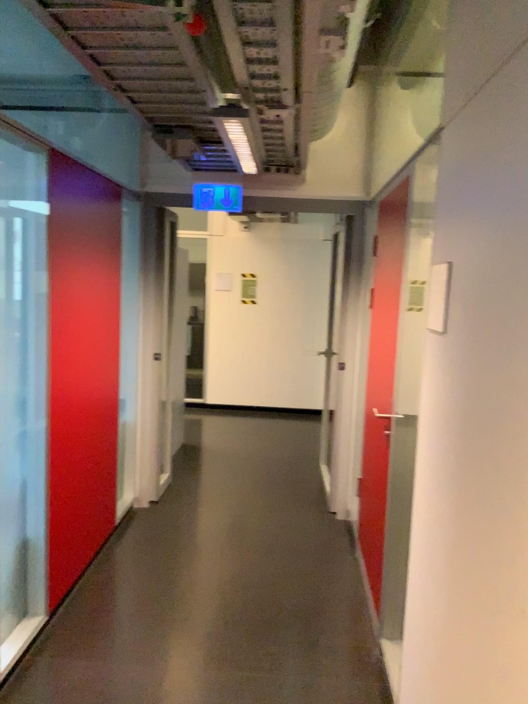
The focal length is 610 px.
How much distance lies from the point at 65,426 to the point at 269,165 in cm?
178

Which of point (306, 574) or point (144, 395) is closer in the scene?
point (306, 574)

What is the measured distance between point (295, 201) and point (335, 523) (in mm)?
2167

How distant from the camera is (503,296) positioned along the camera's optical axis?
133cm

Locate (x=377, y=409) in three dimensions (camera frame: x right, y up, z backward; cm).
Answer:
(61, -31, -326)

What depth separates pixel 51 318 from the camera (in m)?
2.69

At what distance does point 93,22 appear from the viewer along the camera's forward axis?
1.67 metres

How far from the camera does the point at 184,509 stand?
4.27m

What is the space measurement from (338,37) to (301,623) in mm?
2485

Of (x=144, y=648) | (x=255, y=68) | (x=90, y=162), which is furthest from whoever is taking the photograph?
(x=90, y=162)

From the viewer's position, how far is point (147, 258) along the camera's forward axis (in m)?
4.05

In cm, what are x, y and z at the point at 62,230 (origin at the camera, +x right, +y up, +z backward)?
(-91, 54, -272)

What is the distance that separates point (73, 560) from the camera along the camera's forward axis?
3034 millimetres

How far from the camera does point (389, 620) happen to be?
2.64 m

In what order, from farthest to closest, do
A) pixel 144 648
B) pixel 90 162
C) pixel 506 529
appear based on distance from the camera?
1. pixel 90 162
2. pixel 144 648
3. pixel 506 529

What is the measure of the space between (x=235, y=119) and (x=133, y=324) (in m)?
1.60

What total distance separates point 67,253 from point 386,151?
2236mm

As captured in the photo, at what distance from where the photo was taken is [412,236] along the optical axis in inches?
98.8

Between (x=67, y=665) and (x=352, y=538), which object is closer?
(x=67, y=665)

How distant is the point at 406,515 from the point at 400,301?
0.90 meters

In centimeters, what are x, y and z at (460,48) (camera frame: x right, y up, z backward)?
(54, 83, -166)

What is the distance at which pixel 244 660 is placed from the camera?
8.61ft

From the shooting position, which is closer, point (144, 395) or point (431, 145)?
point (431, 145)
